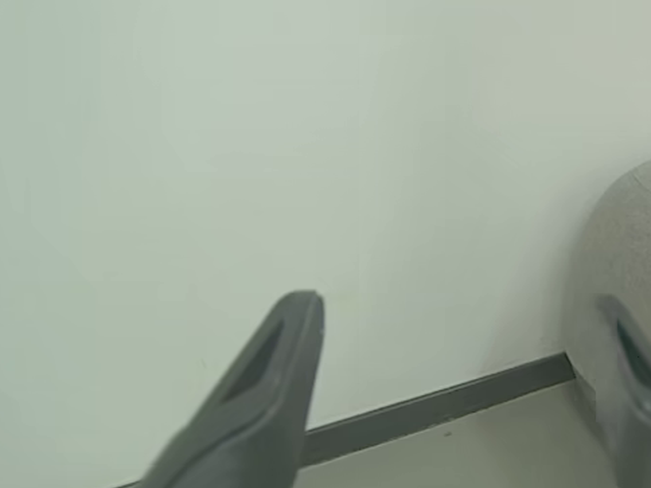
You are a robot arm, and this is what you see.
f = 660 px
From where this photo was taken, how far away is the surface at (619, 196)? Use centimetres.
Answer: 58.4 centimetres
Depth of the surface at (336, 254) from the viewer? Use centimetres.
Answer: 63.9 centimetres
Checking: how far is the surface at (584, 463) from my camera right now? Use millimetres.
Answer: 682 millimetres
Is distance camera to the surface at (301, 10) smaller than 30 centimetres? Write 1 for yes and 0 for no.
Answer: 0
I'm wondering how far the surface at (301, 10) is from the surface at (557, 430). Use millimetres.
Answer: 530 millimetres
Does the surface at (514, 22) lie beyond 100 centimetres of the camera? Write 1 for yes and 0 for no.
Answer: 0
